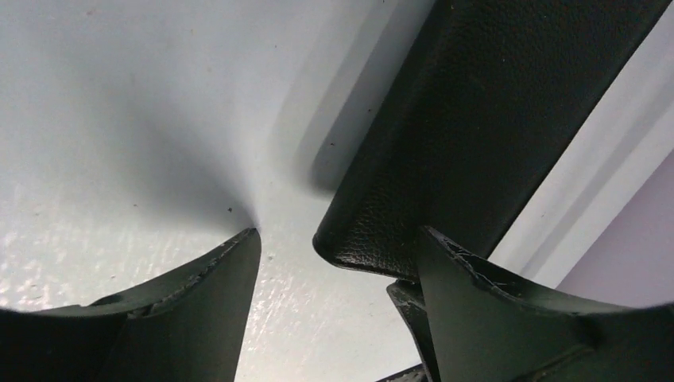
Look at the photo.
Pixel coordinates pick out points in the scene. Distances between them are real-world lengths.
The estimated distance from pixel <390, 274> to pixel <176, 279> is 0.112 m.
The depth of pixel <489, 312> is 0.073 m.
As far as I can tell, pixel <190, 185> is 0.122 m from the camera.
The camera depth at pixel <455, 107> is 0.144 m.
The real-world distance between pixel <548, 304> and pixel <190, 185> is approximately 0.112 m.
